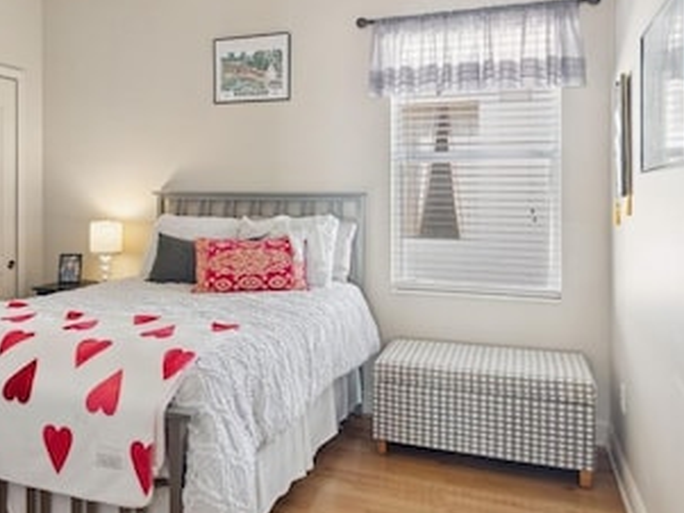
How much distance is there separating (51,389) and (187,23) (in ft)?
9.40

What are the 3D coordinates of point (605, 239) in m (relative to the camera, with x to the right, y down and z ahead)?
(1.34, -0.10, 3.37)

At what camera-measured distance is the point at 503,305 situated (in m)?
3.54

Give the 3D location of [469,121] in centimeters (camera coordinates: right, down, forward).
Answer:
(70, -78, 354)

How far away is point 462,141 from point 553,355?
123cm

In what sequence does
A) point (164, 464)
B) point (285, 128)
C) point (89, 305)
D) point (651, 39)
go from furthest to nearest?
point (285, 128)
point (89, 305)
point (651, 39)
point (164, 464)

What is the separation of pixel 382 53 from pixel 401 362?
5.69ft

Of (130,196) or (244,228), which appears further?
(130,196)

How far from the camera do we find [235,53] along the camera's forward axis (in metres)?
3.81

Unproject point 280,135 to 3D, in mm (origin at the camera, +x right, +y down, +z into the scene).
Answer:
(-397, -770, 3800)

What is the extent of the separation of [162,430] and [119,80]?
3.11m

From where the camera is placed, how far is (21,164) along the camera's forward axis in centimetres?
416

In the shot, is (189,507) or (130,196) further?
(130,196)

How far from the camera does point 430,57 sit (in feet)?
11.4

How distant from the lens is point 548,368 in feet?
10.2

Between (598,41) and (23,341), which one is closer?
(23,341)

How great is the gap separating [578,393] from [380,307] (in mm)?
1156

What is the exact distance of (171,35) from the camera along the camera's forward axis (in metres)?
3.96

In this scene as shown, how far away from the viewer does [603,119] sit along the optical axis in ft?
10.9

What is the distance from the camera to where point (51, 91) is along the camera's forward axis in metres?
4.28

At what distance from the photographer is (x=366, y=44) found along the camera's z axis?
3.60 meters

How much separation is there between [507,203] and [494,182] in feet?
0.44

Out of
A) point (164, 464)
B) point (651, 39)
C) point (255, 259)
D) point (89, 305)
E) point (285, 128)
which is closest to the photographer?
point (164, 464)
